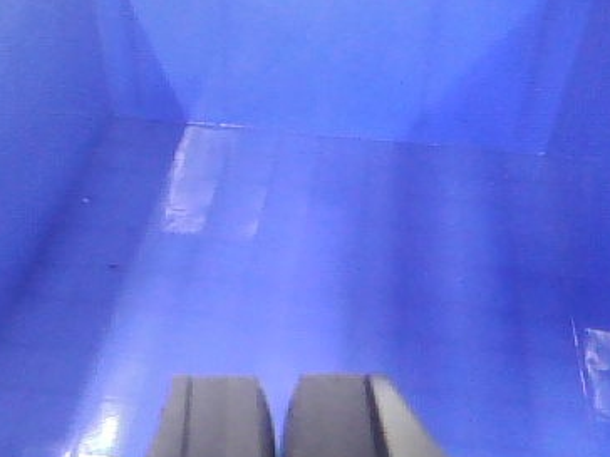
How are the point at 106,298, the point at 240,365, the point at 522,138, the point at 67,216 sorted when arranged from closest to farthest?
the point at 240,365 < the point at 106,298 < the point at 67,216 < the point at 522,138

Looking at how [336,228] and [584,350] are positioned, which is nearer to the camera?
[584,350]

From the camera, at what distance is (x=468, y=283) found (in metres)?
0.48

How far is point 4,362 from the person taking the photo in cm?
42.3

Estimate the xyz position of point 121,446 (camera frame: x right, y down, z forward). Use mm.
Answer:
(-85, 101, 389)

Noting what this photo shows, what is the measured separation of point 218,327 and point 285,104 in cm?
19.2

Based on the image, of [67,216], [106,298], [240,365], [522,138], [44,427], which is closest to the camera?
[44,427]

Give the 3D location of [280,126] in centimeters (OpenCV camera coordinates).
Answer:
(-1.7, -7.2, 58.6)

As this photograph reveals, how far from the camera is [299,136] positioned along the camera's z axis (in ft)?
1.91

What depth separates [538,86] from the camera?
0.54 meters

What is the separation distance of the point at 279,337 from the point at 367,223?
0.11 metres

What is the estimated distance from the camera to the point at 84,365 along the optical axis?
1.390 feet

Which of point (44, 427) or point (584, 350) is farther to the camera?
point (584, 350)

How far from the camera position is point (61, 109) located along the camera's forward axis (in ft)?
1.65

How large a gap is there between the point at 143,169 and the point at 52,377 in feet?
0.58

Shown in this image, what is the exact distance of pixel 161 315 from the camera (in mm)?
452

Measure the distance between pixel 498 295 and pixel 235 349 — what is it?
15.2cm

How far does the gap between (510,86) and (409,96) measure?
0.213 feet

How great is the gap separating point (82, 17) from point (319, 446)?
0.48 m

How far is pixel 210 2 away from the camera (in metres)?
0.54

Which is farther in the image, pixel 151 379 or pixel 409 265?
pixel 409 265

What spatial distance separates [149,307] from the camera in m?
0.46

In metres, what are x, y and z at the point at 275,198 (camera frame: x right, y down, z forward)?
(-0.018, -0.019, 0.532)
